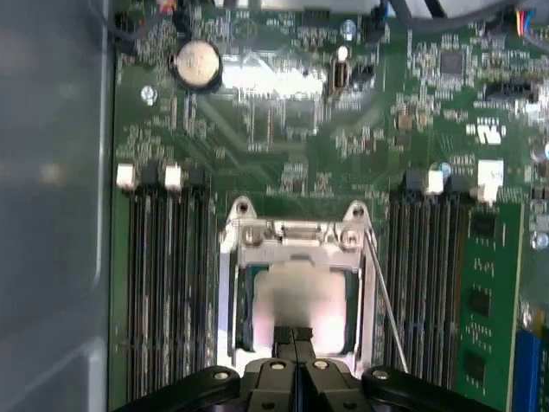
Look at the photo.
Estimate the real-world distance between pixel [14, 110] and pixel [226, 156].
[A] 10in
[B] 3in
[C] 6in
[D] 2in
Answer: B
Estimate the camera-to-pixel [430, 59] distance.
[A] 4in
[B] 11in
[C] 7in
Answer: C
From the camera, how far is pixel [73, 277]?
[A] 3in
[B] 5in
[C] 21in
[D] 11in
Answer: B
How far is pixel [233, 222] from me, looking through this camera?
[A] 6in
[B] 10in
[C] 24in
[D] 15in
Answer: A
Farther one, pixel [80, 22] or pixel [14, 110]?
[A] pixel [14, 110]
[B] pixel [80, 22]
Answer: B
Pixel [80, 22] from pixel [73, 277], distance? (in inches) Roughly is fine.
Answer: 4in
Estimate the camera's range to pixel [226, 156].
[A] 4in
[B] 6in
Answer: B
